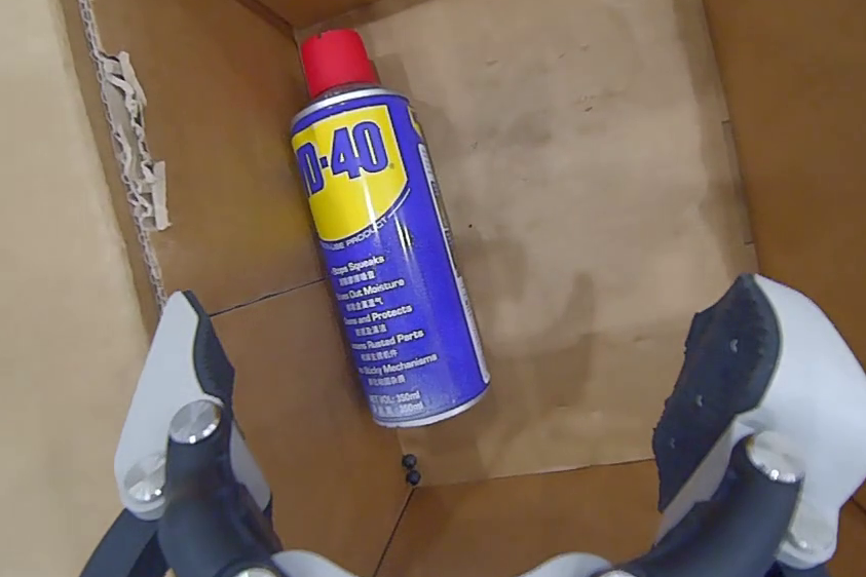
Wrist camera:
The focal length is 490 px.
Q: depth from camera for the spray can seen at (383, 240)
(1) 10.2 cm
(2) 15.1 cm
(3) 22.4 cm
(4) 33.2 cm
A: (3) 22.4 cm
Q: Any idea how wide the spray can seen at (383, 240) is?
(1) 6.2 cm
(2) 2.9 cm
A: (1) 6.2 cm
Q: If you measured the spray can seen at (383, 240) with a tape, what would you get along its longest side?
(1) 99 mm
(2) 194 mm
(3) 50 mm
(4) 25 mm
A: (2) 194 mm
